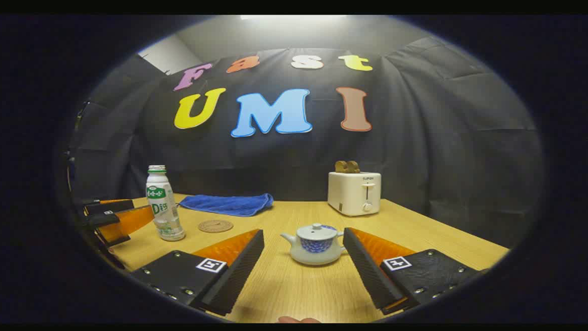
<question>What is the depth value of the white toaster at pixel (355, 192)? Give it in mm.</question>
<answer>443</answer>
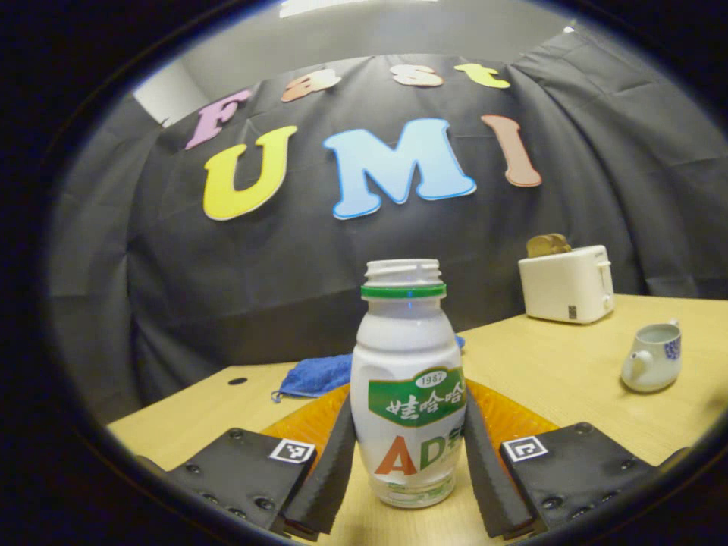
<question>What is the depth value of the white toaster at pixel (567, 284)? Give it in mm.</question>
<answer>386</answer>
